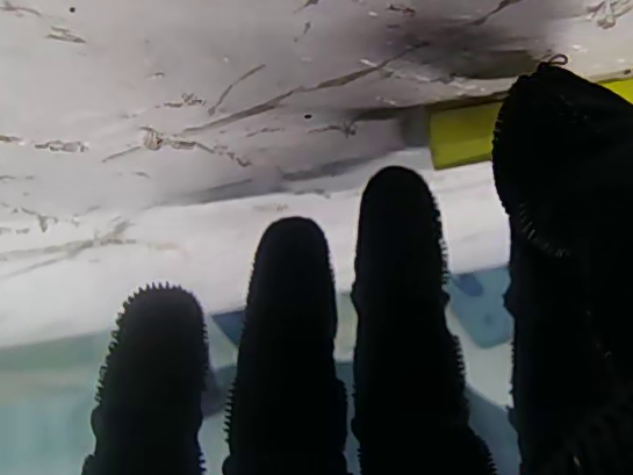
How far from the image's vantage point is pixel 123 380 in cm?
11.5

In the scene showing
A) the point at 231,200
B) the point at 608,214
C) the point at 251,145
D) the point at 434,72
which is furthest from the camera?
the point at 231,200

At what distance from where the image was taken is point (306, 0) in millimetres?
67

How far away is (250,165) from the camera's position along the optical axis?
0.112 meters

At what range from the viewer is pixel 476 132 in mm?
93

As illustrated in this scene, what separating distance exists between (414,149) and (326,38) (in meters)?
0.046

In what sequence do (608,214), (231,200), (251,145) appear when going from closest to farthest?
(608,214) < (251,145) < (231,200)

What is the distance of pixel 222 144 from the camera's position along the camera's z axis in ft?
0.333

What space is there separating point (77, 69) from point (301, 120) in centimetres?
3.3

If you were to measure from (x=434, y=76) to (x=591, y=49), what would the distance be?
0.068 ft

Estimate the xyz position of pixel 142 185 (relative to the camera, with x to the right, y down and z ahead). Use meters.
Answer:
(-0.028, -0.009, 0.115)

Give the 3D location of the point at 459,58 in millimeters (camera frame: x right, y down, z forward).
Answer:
(17, -22, 74)

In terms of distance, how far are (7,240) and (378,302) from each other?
79 millimetres

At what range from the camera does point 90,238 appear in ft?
0.489

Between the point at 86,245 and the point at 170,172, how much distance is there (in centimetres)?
5.2

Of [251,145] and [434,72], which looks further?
[251,145]

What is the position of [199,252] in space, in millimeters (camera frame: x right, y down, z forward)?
(-30, 3, 182)

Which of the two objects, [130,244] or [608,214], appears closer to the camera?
[608,214]

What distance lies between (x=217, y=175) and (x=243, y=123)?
23 millimetres

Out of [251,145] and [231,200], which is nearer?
[251,145]

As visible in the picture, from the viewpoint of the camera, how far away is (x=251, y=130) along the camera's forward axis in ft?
0.319

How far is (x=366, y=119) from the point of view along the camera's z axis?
94 millimetres

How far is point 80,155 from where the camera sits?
0.320ft
